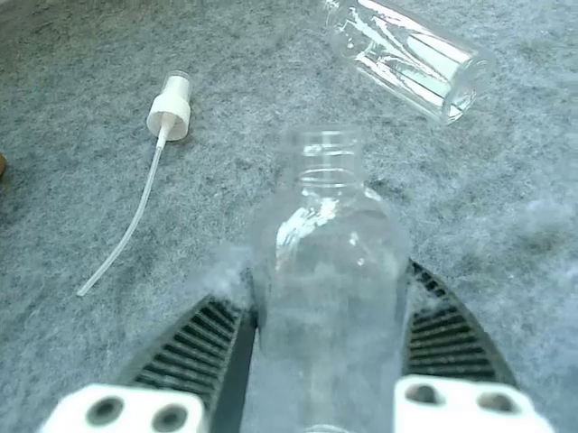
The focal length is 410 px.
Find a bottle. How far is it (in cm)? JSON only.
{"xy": [331, 245], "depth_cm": 9.7}
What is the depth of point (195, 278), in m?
0.195
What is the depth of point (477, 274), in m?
0.181
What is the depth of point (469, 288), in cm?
17.8
